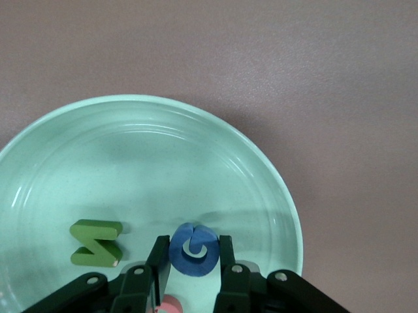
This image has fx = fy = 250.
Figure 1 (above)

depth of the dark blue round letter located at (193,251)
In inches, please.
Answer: 5.8 inches or so.
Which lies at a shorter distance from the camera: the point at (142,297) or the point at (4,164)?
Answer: The point at (142,297), it seems.
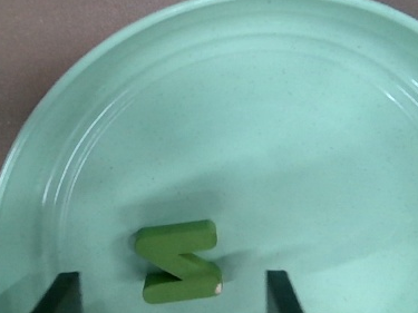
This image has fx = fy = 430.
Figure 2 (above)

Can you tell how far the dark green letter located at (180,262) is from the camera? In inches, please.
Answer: 6.7 inches from the camera.
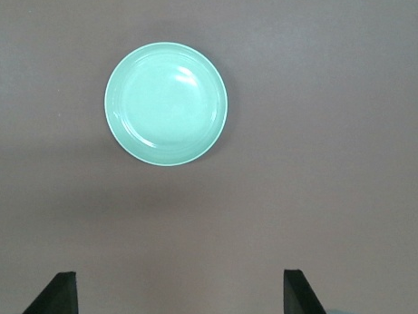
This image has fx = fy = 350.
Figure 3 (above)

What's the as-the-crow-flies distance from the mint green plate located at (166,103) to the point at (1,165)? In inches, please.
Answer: Around 12.4 inches, point to point.
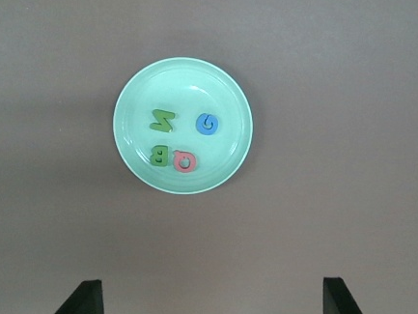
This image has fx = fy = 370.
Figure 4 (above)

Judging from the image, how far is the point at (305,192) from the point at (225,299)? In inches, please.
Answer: That's roughly 9.0 inches.
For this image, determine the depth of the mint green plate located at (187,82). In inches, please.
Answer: Approximately 21.3 inches.
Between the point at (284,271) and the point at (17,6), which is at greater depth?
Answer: the point at (284,271)
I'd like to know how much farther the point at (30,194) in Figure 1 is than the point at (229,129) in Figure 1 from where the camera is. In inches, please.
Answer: The gap is 1.0 inches.
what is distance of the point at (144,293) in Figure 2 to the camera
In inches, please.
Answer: 6.7 inches or so.
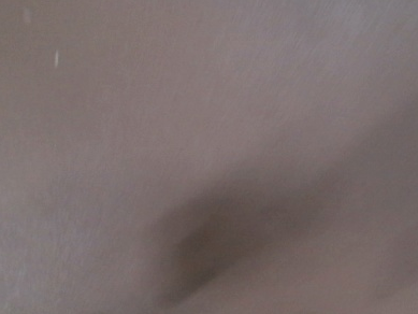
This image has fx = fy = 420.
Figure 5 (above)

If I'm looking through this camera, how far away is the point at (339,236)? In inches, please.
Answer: Maybe 6.9 inches.
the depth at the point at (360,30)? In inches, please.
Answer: The depth is 6.6 inches.
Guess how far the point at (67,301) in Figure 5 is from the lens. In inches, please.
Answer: About 7.4 inches from the camera.
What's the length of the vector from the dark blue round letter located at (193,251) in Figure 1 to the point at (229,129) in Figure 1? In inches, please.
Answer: It comes to 2.9 inches.
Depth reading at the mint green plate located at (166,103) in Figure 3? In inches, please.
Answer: 22.9 inches, roughly.
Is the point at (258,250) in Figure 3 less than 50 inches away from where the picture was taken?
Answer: yes
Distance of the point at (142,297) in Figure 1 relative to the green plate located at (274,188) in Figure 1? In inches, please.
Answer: Around 3.5 inches, point to point.
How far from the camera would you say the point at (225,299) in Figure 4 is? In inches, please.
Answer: Somewhere near 24.9 inches.
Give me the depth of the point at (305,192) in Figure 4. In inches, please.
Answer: Roughly 22.8 inches from the viewpoint.
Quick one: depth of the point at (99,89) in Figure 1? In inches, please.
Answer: It's roughly 6.1 inches from the lens.
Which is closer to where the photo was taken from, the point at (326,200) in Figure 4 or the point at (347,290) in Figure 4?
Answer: The point at (347,290) in Figure 4 is closest.
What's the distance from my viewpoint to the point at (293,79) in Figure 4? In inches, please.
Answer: The camera is 21.1 inches from the point at (293,79) in Figure 4.
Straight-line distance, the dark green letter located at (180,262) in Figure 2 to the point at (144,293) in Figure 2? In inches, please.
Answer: I get 0.7 inches.
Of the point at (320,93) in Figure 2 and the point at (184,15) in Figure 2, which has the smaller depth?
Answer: The point at (184,15) in Figure 2 is closer to the camera.
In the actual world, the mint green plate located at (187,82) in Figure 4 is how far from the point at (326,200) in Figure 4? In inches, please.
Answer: It comes to 11.1 inches.
